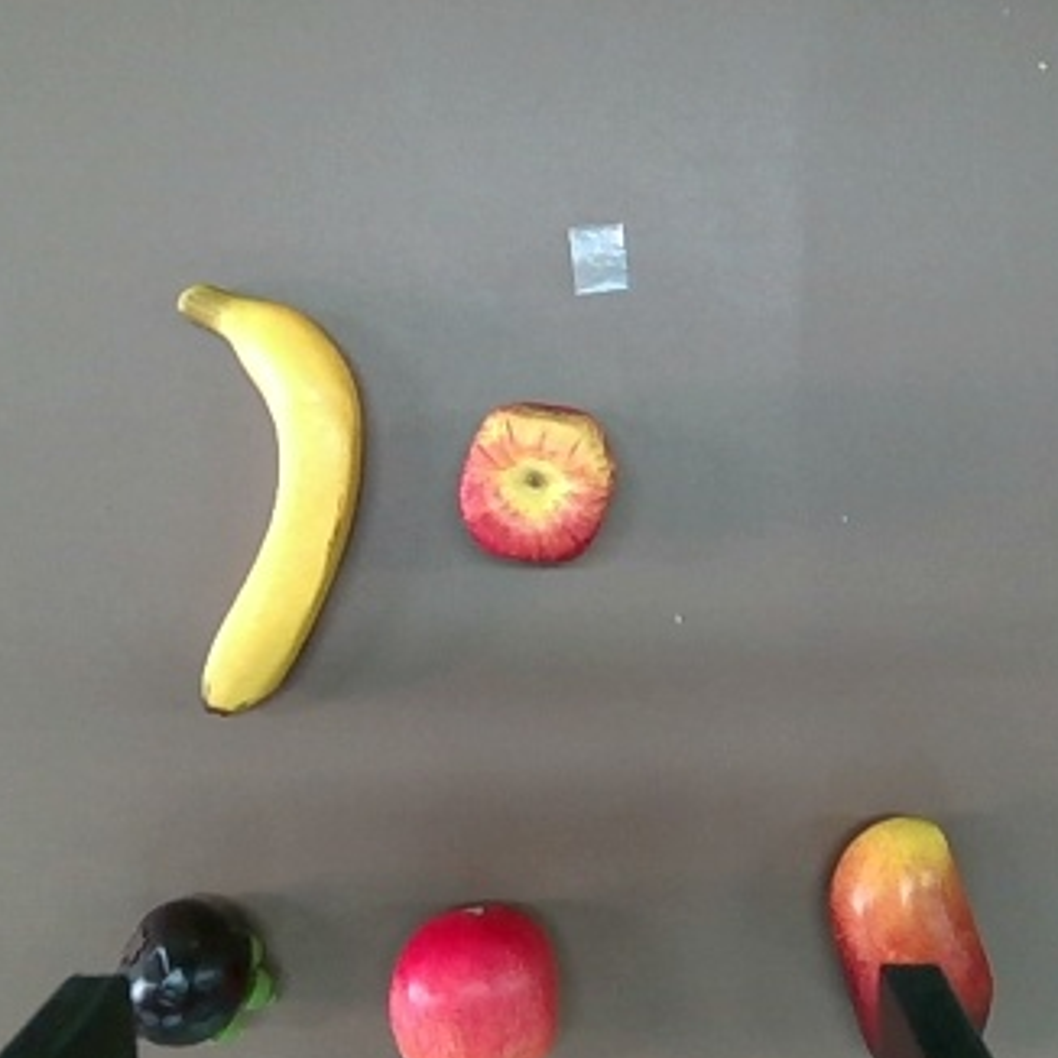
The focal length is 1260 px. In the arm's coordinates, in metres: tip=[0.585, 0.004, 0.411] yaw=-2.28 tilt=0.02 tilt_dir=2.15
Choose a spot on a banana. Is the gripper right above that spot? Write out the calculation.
Banana: at (290, 488)
Spot straight below the gripper: (578, 558)
Gap right in the image ≈ -0.124 m
Gap up in the image ≈ 0.037 m
Image right, in the arm's axes = (cos(yaw), sin(yaw)) = (cos(-2.28), sin(-2.28)) = (-0.651, -0.759)
Image up, in the arm's axes = (-sin(yaw), cos(yaw)) = (0.759, -0.651)
Move = gap right × image right + gap up × image up = -0.124 × (-0.651, -0.759) + 0.037 × (0.759, -0.651) = (0.109, 0.070) m
New position = tip + move = (0.585, 0.004) + (0.109, 0.070) = (0.694, 0.074) m
Distance to move = √(0.109² + 0.070²) = 0.130 m
Lined up (within 0.02 m)? 0.130 ≥ 0.02, so no
